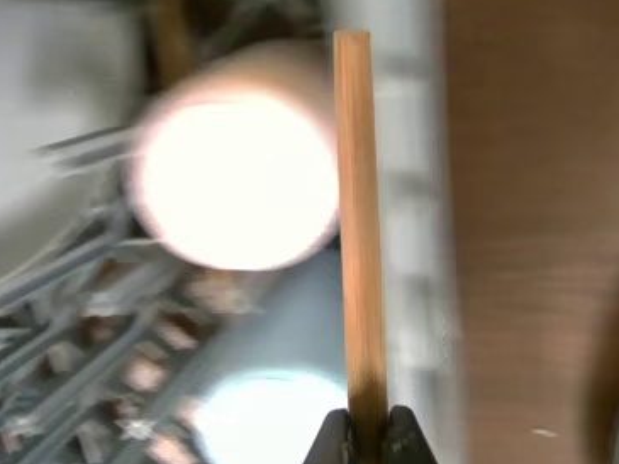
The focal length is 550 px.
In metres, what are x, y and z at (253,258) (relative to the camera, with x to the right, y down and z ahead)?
(-0.016, 0.008, 0.171)

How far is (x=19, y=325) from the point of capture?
13.18 inches

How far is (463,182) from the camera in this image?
0.244 metres

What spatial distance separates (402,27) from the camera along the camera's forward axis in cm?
17.7

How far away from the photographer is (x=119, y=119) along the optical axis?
0.246 metres

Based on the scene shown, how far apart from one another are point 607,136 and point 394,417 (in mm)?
189

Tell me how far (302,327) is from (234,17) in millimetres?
137

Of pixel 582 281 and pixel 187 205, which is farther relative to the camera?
pixel 582 281

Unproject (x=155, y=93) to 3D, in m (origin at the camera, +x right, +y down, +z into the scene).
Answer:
(-0.067, -0.061, 0.255)

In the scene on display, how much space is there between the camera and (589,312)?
0.246 m

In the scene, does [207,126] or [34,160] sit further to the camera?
[34,160]

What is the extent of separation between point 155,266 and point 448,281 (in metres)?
0.148

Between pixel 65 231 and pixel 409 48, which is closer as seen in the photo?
pixel 409 48

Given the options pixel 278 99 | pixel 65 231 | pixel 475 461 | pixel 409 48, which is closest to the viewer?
pixel 278 99

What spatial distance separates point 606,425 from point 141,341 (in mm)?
248

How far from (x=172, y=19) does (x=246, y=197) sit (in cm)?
12.5

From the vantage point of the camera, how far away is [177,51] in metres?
0.251

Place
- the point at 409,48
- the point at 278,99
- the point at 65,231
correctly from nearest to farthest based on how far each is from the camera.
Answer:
the point at 278,99
the point at 409,48
the point at 65,231

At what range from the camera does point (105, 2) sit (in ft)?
0.782

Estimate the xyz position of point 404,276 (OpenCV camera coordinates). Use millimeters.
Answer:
(35, 16, 197)

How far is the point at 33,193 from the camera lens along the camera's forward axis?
8.91 inches

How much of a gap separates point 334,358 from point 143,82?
149 mm

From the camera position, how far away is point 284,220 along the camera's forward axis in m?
0.163
